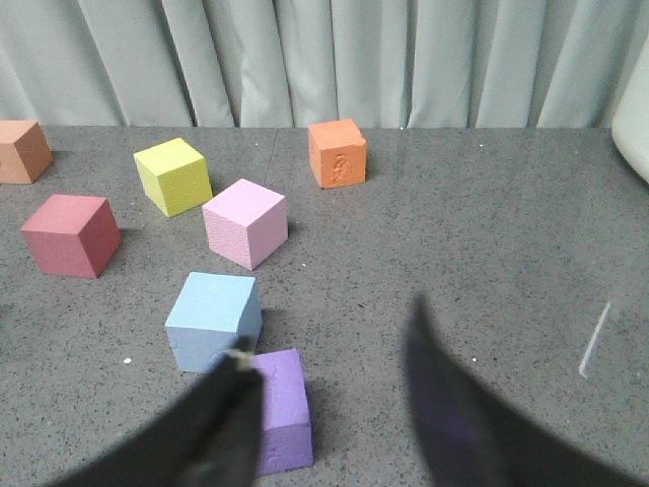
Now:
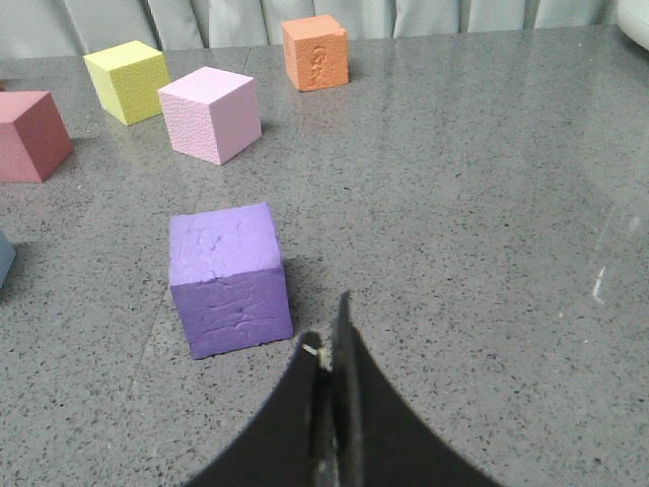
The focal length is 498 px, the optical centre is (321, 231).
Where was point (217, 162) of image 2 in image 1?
[249, 268]
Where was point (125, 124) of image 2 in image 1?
[166, 216]
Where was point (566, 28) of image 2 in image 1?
[566, 131]
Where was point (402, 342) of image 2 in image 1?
[402, 477]
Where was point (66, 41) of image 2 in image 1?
[108, 109]
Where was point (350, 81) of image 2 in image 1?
[366, 180]
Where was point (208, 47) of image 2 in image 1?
[238, 126]
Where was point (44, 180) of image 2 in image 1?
[98, 276]
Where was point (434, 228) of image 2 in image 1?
hidden
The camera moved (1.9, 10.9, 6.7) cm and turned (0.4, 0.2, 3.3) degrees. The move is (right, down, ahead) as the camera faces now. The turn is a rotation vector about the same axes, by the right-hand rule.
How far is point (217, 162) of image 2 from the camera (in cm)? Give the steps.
Same point in image 1: (249, 268)
Lens distortion: small
Corrected for the turn = (249, 268) rotated by (-0.4, -0.2, -3.3) degrees = (250, 276)
Shift in y = 276 − 162 = 114 px
Pixels from centre = 276 − 231 = 45 px
Depth = (focal length × move down − pixels from centre × move ahead) / shift = (498 × 10.9 − 45 × 6.7) / 114 = (5428.2 − 301.5) / 114 = 5126.7 / 114 = 45.0 cm
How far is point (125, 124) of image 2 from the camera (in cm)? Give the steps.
Same point in image 1: (166, 216)
Lens distortion: small
Corrected for the turn = (166, 216) rotated by (-0.4, -0.2, -3.3) degrees = (164, 228)
Shift in y = 228 − 124 = 104 px
Pixels from centre = 228 − 231 = -3 px
Depth = (focal length × move down − pixels from centre × move ahead) / shift = (498 × 10.9 − (-3) × 6.7) / 104 = (5428.2 − (-20.1)) / 104 = 5448.3 / 104 = 52.4 cm
